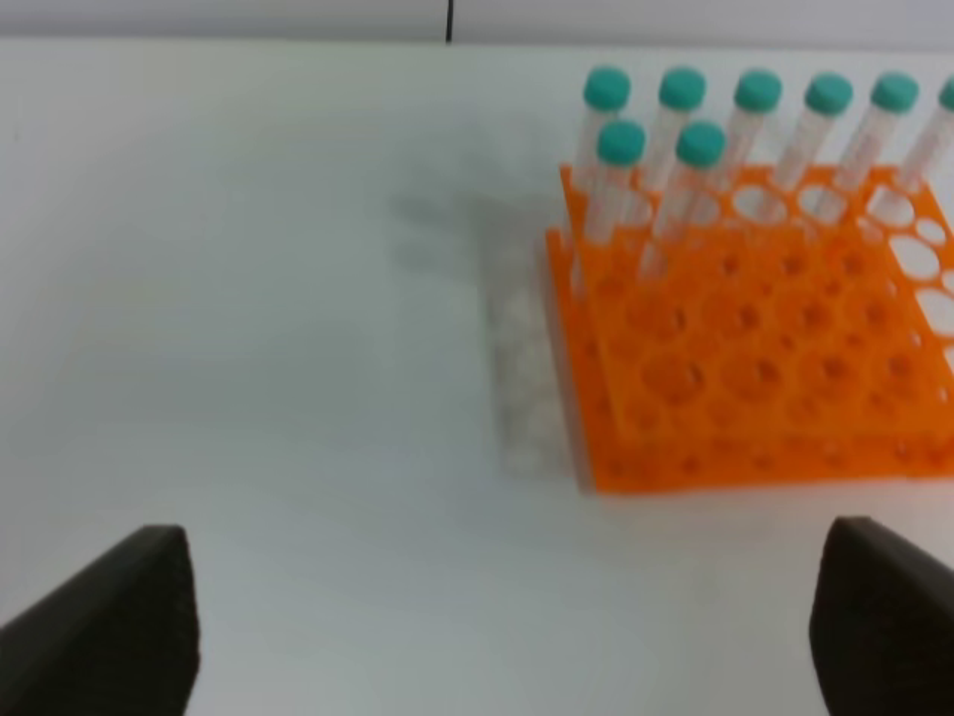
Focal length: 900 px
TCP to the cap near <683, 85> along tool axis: 33.1 cm
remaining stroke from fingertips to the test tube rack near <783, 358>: 28.4 cm
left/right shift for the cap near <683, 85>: right 9.0 cm
